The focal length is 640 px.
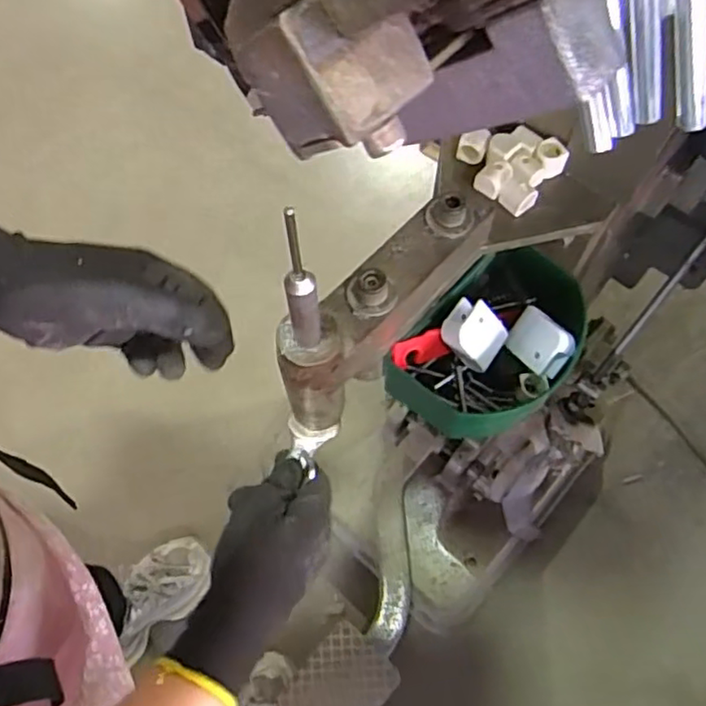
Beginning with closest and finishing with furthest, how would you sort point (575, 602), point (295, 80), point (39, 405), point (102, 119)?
1. point (295, 80)
2. point (575, 602)
3. point (39, 405)
4. point (102, 119)

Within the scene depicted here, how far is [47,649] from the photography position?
1.525 ft

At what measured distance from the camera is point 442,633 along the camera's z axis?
117.1 cm

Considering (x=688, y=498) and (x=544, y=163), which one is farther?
(x=688, y=498)

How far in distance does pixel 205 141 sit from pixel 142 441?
2.761ft

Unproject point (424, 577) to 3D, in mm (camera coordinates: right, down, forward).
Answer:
(125, 394, 1131)

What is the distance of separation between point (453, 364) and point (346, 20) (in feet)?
1.310

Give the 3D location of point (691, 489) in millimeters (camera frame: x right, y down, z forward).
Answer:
(676, 272, 1279)

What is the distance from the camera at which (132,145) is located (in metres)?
1.800

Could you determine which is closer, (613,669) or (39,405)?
(613,669)

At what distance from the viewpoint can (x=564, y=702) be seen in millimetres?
1163

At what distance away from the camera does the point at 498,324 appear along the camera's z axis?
451mm

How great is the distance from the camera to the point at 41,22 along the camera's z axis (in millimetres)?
2040

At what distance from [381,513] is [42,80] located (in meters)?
1.759

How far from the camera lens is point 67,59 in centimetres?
197.4

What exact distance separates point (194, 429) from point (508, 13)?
52.18 inches

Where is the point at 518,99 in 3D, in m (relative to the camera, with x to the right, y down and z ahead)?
(0.028, -0.043, 0.108)

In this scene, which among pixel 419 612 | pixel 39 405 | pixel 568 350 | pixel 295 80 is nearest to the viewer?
pixel 295 80

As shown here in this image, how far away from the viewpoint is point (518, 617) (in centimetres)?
125.4

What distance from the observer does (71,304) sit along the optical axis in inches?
13.51

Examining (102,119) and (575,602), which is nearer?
(575,602)

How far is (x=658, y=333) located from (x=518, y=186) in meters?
1.161

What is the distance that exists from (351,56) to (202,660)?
329 millimetres
